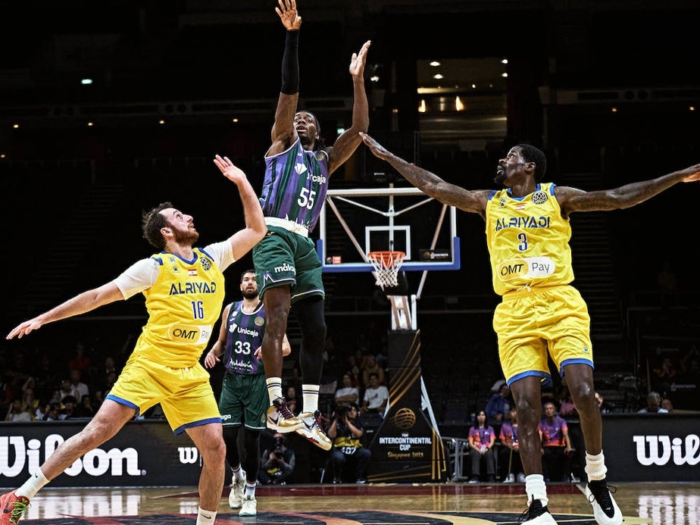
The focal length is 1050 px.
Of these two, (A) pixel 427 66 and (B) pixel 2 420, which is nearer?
(B) pixel 2 420

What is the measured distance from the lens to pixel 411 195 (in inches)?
611

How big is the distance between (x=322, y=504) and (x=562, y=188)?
17.4ft

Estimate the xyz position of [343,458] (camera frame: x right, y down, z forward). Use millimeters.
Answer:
(-96, 2890, 15543)

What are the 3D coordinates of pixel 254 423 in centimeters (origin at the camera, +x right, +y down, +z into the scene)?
(-101, 169, 1104)

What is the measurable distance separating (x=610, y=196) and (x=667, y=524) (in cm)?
323

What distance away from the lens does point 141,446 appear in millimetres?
14856

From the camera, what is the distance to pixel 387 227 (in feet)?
50.4

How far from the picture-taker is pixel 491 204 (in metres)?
7.28

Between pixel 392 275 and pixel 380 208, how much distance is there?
3.55 ft

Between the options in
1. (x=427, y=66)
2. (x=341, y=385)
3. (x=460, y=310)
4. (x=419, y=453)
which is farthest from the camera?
(x=427, y=66)

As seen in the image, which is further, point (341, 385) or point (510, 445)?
point (341, 385)

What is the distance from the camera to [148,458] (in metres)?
14.8

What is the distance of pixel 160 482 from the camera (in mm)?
14693

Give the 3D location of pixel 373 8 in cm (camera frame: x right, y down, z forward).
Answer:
(70, -771, 3187)

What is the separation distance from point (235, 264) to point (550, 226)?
19.1 m

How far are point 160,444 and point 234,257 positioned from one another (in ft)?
27.4

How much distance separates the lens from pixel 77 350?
72.4 ft

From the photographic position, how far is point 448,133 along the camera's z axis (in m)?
36.1

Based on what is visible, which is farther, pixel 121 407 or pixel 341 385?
pixel 341 385

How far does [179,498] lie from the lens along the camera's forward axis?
1217cm

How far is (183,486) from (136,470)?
2.38 feet

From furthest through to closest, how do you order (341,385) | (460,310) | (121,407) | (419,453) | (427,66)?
1. (427,66)
2. (460,310)
3. (341,385)
4. (419,453)
5. (121,407)
